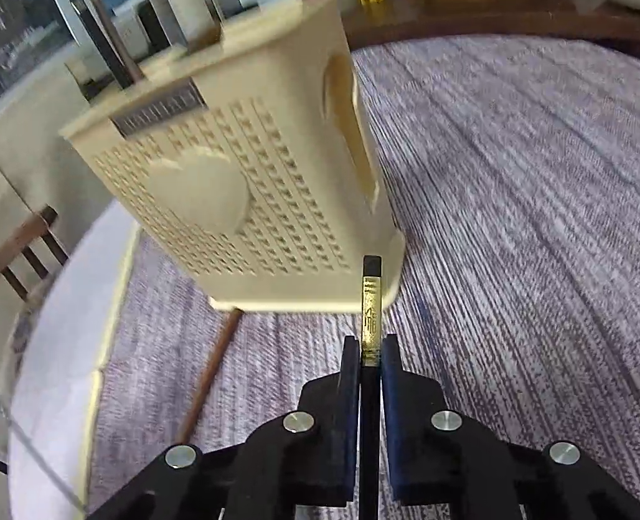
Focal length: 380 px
the spot at pixel (361, 164) camera depth = 173 mm.
the spot at pixel (322, 323) camera depth = 217 mm.
the spot at pixel (560, 350) camera depth = 150 mm.
the spot at pixel (87, 208) camera depth = 871 mm.
the spot at pixel (371, 284) camera depth = 130 mm.
the spot at pixel (347, 425) camera depth = 80 mm.
the spot at pixel (109, 47) depth = 177 mm.
range the spot at pixel (361, 164) to the spot at pixel (371, 284) = 68 mm.
